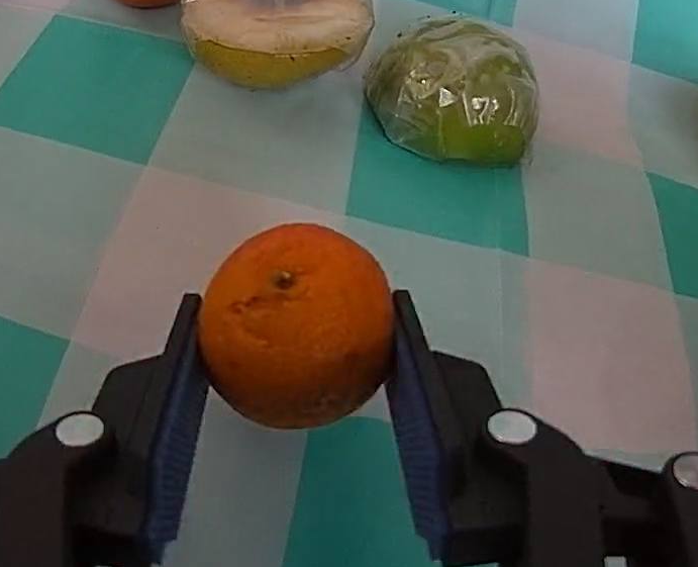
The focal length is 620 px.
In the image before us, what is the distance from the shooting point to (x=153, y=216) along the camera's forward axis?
0.517 feet

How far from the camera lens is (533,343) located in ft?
0.544

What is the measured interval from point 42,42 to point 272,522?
16.5cm

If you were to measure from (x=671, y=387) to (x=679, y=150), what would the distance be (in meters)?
0.114

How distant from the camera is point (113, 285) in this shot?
145 millimetres

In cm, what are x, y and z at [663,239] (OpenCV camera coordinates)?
(11.2, -1.1, 20.2)

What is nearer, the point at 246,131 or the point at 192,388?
the point at 192,388

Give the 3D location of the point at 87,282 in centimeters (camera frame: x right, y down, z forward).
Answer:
(-6.3, 0.1, 14.3)

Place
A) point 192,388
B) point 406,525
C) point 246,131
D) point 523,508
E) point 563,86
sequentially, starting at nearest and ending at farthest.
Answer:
point 523,508 < point 192,388 < point 406,525 < point 246,131 < point 563,86

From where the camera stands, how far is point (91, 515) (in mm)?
68

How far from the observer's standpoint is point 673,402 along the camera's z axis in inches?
6.53

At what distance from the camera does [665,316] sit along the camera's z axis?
183mm

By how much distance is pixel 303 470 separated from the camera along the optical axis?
133mm

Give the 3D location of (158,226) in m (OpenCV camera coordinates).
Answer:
(-0.049, -0.014, 0.156)

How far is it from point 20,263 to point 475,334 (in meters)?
0.118

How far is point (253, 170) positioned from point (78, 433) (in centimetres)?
11.2

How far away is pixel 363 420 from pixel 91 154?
0.339 ft

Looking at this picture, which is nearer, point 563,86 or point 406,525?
point 406,525

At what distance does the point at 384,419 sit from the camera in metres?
0.144

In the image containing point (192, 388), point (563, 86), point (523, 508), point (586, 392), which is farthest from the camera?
point (563, 86)

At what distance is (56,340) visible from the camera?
0.436ft

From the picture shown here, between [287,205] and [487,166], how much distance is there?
0.224ft

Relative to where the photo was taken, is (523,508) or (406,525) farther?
(406,525)
